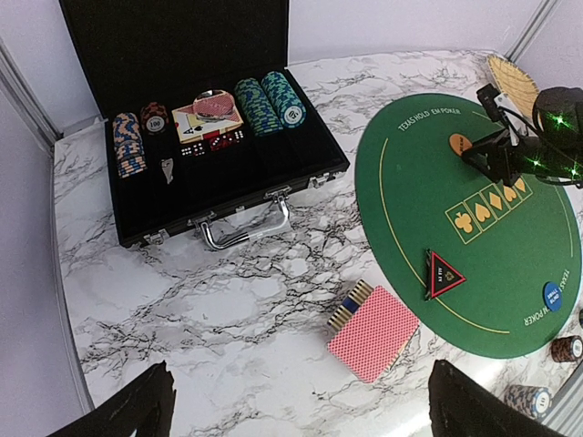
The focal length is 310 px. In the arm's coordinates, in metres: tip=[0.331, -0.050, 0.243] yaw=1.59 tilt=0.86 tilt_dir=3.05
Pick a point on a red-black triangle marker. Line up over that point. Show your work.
Red-black triangle marker: pixel (444, 278)
Where the gripper would land: (274, 364)
Gap right in the picture: about 0.213 m
Gap up in the picture: about 0.092 m
Picture right, in the arm's axes = (cos(yaw), sin(yaw)) = (cos(1.59), sin(1.59)) = (-0.019, 1.000)
Picture up, in the arm's axes = (-sin(yaw), cos(yaw)) = (-1.000, -0.019)
Move = gap right * picture right + gap up * picture up = 0.213 * (-0.019, 1.000) + 0.092 * (-1.000, -0.019) = (-0.096, 0.211) m
Goal = tip + move = (0.331, -0.050) + (-0.096, 0.211) = (0.235, 0.161) m
Length of the move = sqrt((-0.096)^2 + 0.211^2) = 0.232 m
Lined up already (within 0.02 m)? 0.232 >= 0.02, so no
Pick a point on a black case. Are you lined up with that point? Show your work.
Black case: pixel (144, 50)
Where the gripper would land: (274, 364)
Gap right in the picture: about -0.182 m
Gap up in the picture: about 0.350 m
Picture right, in the arm's axes = (cos(yaw), sin(yaw)) = (cos(1.59), sin(1.59)) = (-0.019, 1.000)
Picture up, in the arm's axes = (-sin(yaw), cos(yaw)) = (-1.000, -0.019)
Move = gap right * picture right + gap up * picture up = -0.182 * (-0.019, 1.000) + 0.350 * (-1.000, -0.019) = (-0.347, -0.189) m
Goal = tip + move = (0.331, -0.050) + (-0.347, -0.189) = (-0.016, -0.239) m
Length of the move = sqrt((-0.347)^2 + (-0.189)^2) = 0.395 m
Lined up (within 0.02 m)? 0.395 >= 0.02, so no
